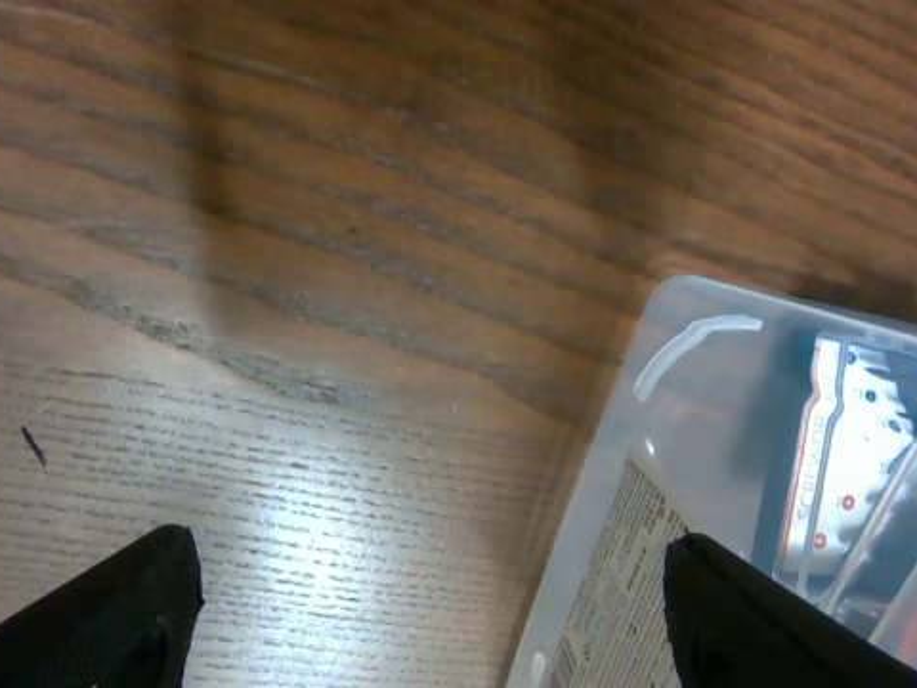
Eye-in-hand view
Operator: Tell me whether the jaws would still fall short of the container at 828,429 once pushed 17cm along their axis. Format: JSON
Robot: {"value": false}
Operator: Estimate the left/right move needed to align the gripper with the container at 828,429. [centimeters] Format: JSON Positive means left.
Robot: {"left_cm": -11.7}
